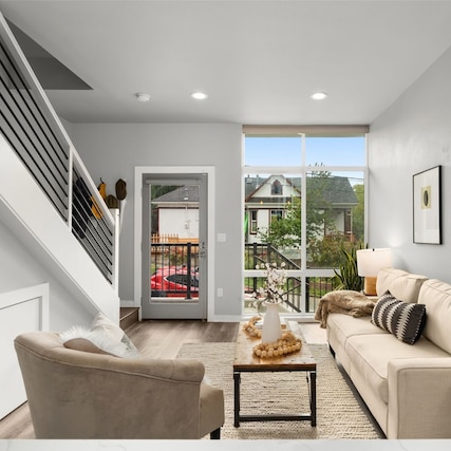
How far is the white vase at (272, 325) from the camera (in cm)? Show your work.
Opposite edges: (271, 303), (271, 342)
Actual span ≈ 26.7 cm
Span in the image = 342 - 303 = 39 px
Focal length ≈ 370 px
Distance = focal length · actual span / span in the image = 370 · 26.7 / 39 = 253.3 cm
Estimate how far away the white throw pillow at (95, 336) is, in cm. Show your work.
Opposite edges: (59, 335), (137, 349)
Actual span ≈ 33.7 cm
Span in the image = √((137 - 59)² + (349 - 335)²) = 79 px
Distance = focal length · actual span / span in the image = 370 · 33.7 / 79 = 157.8 cm
